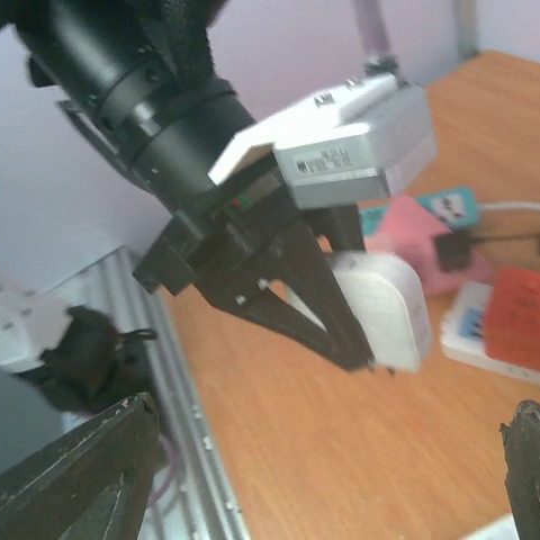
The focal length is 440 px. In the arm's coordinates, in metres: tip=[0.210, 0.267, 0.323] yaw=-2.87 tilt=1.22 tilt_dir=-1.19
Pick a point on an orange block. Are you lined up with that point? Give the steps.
Orange block: pixel (530, 303)
Where the gripper would land if lowered straight down: below the picture
Error right in the picture: about 0.096 m
Error up in the picture: about 0.178 m
Picture right, in the arm's axes = (cos(yaw), sin(yaw)) = (cos(-2.87), sin(-2.87)) = (-0.963, -0.268)
Picture up, in the arm's axes = (-sin(yaw), cos(yaw)) = (0.268, -0.963)
Move = error right * picture right + error up * picture up = 0.096 * (-0.963, -0.268) + 0.178 * (0.268, -0.963) = (-0.045, -0.197) m
Goal = tip + move = (0.210, 0.267) + (-0.045, -0.197) = (0.165, 0.070) m
Distance to move = sqrt((-0.045)^2 + (-0.197)^2) = 0.202 m
Lined up (within 0.02 m)? 0.202 >= 0.02, so no
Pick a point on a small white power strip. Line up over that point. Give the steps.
Small white power strip: pixel (462, 345)
Where the gripper would land if lowered straight down: below the picture
Error right in the picture: about 0.040 m
Error up in the picture: about 0.186 m
Picture right, in the arm's axes = (cos(yaw), sin(yaw)) = (cos(-2.87), sin(-2.87)) = (-0.963, -0.268)
Picture up, in the arm's axes = (-sin(yaw), cos(yaw)) = (0.268, -0.963)
Move = error right * picture right + error up * picture up = 0.040 * (-0.963, -0.268) + 0.186 * (0.268, -0.963) = (0.011, -0.190) m
Goal = tip + move = (0.210, 0.267) + (0.011, -0.190) = (0.221, 0.077) m
Distance to move = sqrt(0.011^2 + (-0.190)^2) = 0.190 m
Lined up to begin with (within 0.02 m)? 0.190 >= 0.02, so no
